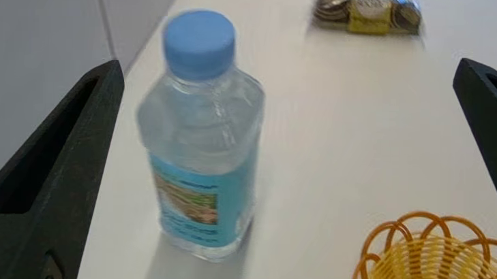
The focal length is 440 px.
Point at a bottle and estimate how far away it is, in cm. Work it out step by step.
Position in the image: (202, 108)
Endpoints: (139, 128), (257, 141)
Size in pixels = sqrt((257 - 139)^2 + (141 - 128)^2) = 119 px
Actual size ≈ 6.0 cm
Distance from the camera = focal length * actual size / size in pixels = 440 * 6.0 / 119 = 22.2 cm
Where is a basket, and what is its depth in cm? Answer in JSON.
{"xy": [429, 276], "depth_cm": 26.7}
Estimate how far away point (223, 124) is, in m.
0.209
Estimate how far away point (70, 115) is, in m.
0.098
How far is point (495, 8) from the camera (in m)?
0.513
